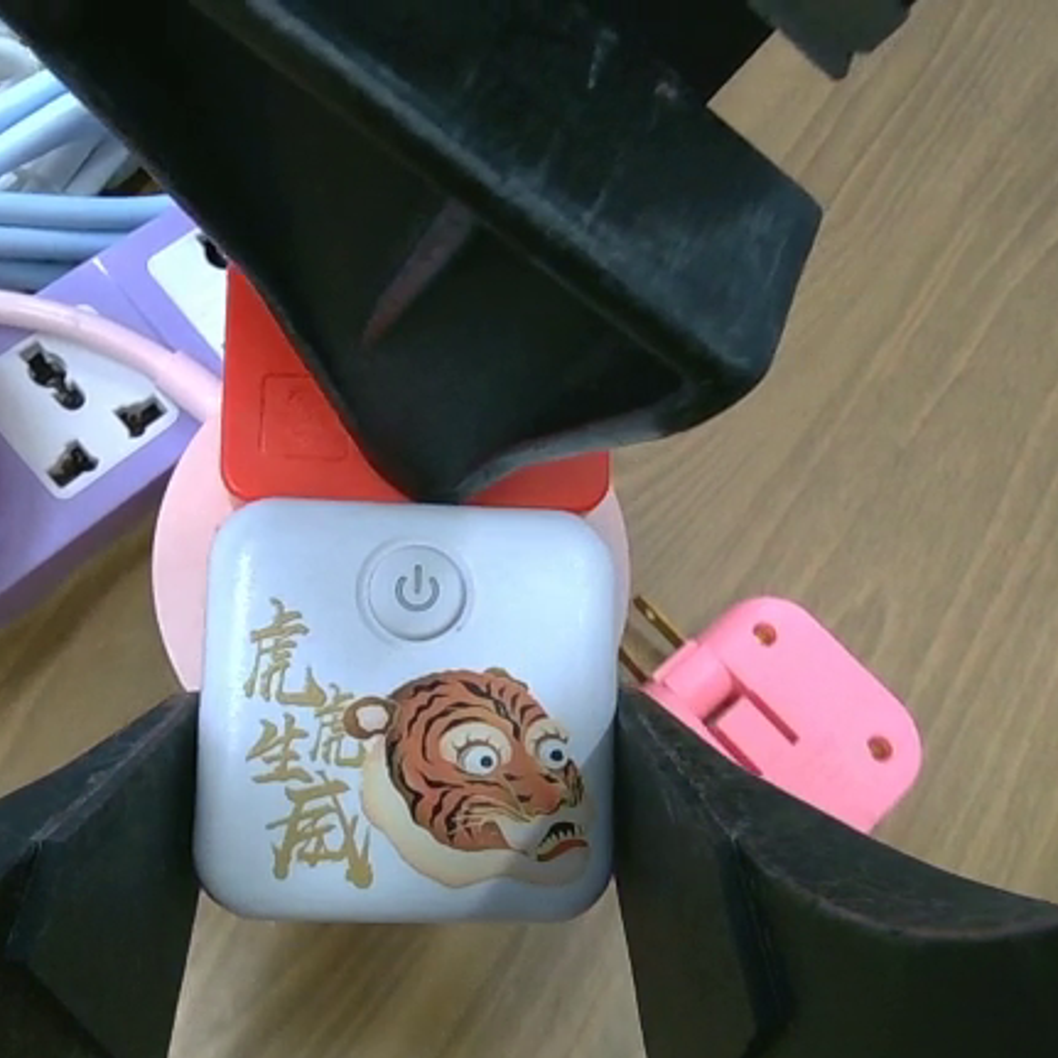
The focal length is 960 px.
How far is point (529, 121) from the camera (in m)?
0.061
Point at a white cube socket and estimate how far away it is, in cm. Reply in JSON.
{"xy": [411, 661], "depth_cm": 12.6}
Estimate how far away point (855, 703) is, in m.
0.218
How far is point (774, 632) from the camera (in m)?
0.225
